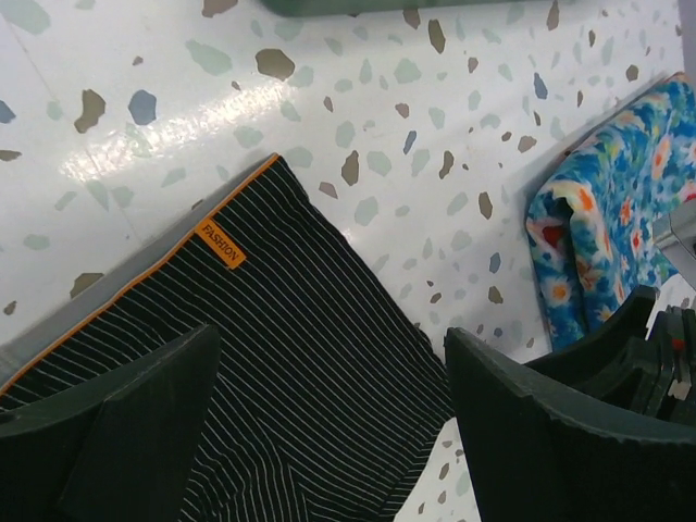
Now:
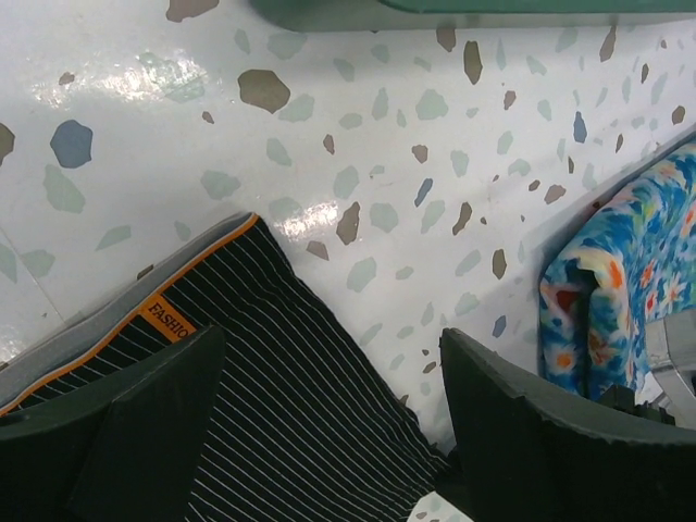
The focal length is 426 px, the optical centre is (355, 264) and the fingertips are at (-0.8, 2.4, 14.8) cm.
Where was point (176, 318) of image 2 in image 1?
[223, 237]
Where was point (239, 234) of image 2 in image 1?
[266, 167]
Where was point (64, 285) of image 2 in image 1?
[140, 214]
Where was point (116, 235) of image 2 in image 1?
[175, 175]
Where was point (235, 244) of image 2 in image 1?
[264, 176]
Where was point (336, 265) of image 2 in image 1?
[344, 203]
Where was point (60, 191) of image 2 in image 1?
[135, 142]
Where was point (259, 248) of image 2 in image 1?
[283, 179]
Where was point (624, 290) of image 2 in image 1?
[597, 214]
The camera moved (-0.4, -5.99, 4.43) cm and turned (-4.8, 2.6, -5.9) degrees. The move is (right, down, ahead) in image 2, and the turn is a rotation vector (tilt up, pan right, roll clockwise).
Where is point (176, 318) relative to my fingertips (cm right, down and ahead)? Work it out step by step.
Match in image 1: (223, 237)
Lens distortion: small
With the camera's turn undone = (223, 237) rotated by (4.8, -2.6, 5.9) degrees = (205, 185)
Shift in y = 185 - 318 = -133 px
Pixels from centre = 185 - 264 = -79 px
Depth = (focal length × move down - pixels from centre × move ahead) / shift = (426 × (-5.99) - (-79) × 4.43) / (-133) = (-2551.74 - (-349.97)) / (-133) = -2201.77 / (-133) = 16.6 cm
Right of the camera = (x - centre x) × depth / focal length = (176 - 355) × 16.6 / 426 = -7.0 cm
Down from the camera = (y - centre y) × depth / focal length = (318 - 264) × 16.6 / 426 = 2.1 cm
From the fingertips = (right, down, depth) - fingertips = (-7.0, 2.1, 16.6) - (-0.8, 2.4, 14.8) = (-6.2, -0.3, 1.8) cm
If I closed now, would that point be between the fingertips? no
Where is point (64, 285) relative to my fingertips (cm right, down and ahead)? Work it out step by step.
Match in image 1: (140, 214)
Lens distortion: small
With the camera's turn undone = (140, 214) rotated by (4.8, -2.6, 5.9) degrees = (120, 152)
Shift in y = 152 - 285 = -133 px
Pixels from centre = 152 - 264 = -112 px
Depth = (focal length × move down - pixels from centre × move ahead) / shift = (426 × (-5.99) - (-112) × 4.43) / (-133) = (-2551.74 - (-496.16)) / (-133) = -2055.58 / (-133) = 15.5 cm
Right of the camera ≈ -10.8 cm
Down from the camera ≈ 0.8 cm
From the fingertips = (right, down, depth) - fingertips = (-10.8, 0.8, 15.5) - (-0.8, 2.4, 14.8) = (-10.0, -1.6, 0.7) cm
If I closed now, would that point be between the fingertips? no
